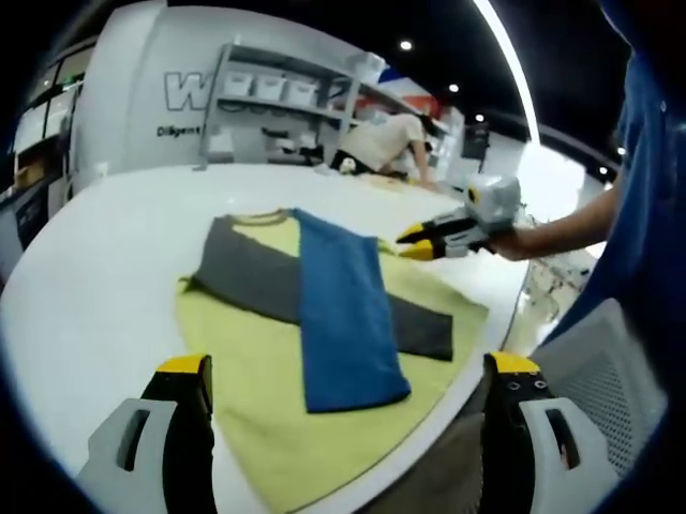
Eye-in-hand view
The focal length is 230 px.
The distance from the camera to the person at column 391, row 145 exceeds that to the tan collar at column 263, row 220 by 110.7 cm.
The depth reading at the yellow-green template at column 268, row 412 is 12.9 cm.
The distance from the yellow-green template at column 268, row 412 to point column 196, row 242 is 28.2 cm.
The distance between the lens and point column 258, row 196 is 56.3 cm.
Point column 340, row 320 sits 23.4 cm from the camera.
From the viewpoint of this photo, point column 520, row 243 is 27.1 cm away.
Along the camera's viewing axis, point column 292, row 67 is 196.4 cm out.
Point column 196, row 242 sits 29.9 cm from the camera.
